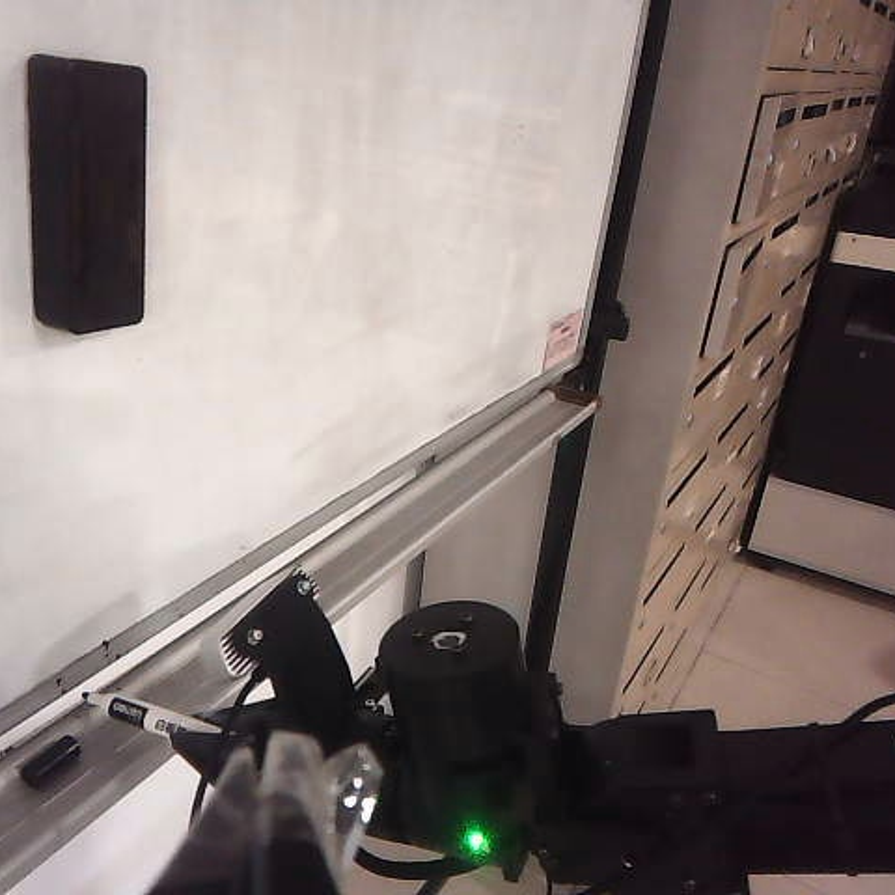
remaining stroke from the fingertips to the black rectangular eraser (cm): 33.8
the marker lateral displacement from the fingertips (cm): left 11.1
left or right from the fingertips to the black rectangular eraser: left
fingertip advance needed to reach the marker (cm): 30.0
